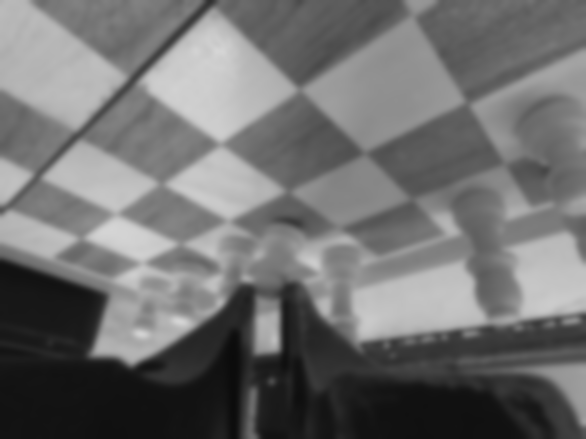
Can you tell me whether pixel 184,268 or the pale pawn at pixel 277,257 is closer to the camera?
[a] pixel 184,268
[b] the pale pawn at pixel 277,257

b

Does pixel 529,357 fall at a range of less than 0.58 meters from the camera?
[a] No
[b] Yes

b

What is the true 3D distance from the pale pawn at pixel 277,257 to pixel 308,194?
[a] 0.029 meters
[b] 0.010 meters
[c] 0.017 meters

a

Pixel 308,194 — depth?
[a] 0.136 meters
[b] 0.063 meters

a

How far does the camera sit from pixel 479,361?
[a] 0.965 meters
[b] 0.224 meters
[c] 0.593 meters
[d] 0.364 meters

d

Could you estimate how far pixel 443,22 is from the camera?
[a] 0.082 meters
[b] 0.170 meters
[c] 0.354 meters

a

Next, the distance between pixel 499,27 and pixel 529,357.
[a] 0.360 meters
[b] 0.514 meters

a

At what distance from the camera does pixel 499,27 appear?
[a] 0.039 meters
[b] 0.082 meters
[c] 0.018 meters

b

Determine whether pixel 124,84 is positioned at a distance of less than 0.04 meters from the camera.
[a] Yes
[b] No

b

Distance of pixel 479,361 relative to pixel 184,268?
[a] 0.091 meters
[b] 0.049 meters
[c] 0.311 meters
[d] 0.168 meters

c

